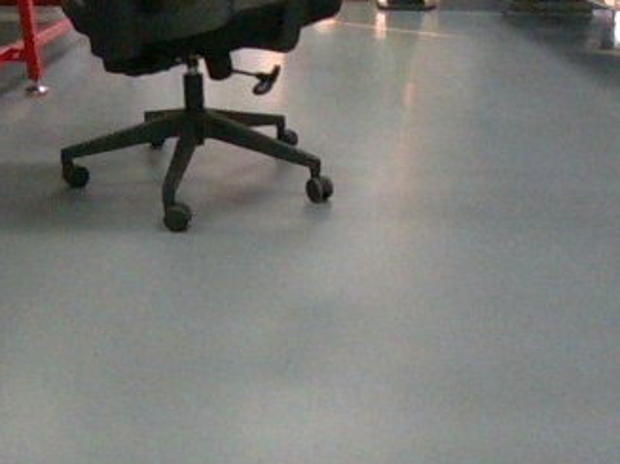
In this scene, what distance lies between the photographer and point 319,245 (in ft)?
5.126

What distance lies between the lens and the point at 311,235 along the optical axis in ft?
5.257

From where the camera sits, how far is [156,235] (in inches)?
62.15

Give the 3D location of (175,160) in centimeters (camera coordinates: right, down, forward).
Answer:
(-29.8, -15.5, 168.6)

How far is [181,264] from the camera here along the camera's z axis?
145.9 cm

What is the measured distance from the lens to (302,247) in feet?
5.086

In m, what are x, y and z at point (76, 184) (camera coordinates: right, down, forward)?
(-0.561, -0.112, 1.817)

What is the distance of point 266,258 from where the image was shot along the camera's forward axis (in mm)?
1498

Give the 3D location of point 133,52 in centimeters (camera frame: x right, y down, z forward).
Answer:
(-35.6, -35.7, 155.8)

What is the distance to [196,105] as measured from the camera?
181.6 cm

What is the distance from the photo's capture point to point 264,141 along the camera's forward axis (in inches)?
70.79

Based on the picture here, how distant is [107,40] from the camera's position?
61.05 inches
